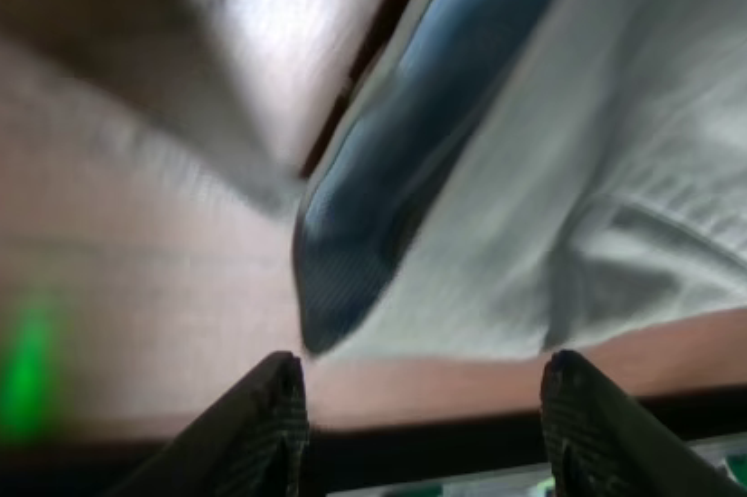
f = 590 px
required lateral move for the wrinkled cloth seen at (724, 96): right
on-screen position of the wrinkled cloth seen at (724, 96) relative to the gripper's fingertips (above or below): above
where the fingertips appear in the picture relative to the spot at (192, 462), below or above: above
